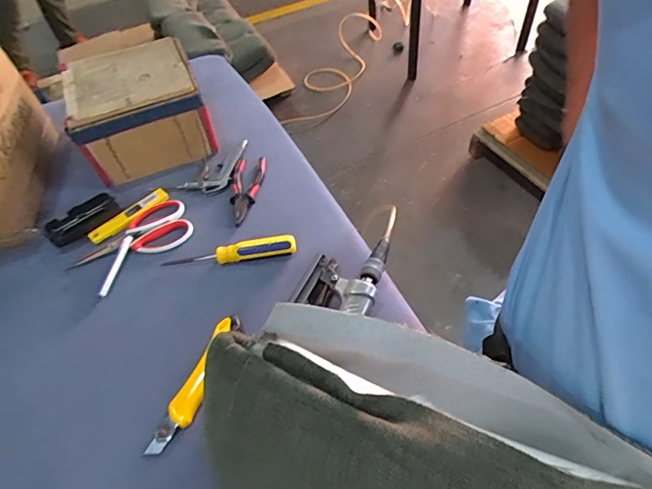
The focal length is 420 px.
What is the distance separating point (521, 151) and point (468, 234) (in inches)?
15.66

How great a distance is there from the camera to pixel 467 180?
5.600 ft

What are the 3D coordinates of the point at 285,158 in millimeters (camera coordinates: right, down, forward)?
(-73, -155, 767)

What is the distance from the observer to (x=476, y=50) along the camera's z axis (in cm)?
232.3

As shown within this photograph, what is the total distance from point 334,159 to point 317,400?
165.7 cm

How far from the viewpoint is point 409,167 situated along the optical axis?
1837mm

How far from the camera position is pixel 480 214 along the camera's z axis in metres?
1.57

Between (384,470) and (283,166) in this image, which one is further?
(283,166)

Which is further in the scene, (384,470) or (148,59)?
(148,59)

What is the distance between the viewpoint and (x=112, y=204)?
719 millimetres

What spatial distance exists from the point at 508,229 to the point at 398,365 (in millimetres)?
1333

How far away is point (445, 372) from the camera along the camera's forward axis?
32.9cm

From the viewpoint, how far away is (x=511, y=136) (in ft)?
5.41

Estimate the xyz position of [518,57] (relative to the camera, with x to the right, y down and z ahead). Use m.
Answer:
(0.986, -0.957, 2.168)

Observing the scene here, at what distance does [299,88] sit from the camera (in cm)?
218.3

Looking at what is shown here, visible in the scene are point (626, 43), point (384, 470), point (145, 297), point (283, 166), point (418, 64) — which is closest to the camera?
point (626, 43)

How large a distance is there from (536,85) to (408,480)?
1681 mm

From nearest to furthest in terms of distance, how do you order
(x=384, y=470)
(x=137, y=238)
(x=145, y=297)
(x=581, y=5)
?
(x=384, y=470) < (x=581, y=5) < (x=145, y=297) < (x=137, y=238)

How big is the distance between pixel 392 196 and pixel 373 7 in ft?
4.17

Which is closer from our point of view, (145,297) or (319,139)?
(145,297)

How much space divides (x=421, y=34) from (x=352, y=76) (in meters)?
0.40

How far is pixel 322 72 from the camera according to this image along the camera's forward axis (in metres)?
2.36

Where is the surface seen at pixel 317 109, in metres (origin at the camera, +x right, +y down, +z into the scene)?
(-0.041, -0.674, 2.122)
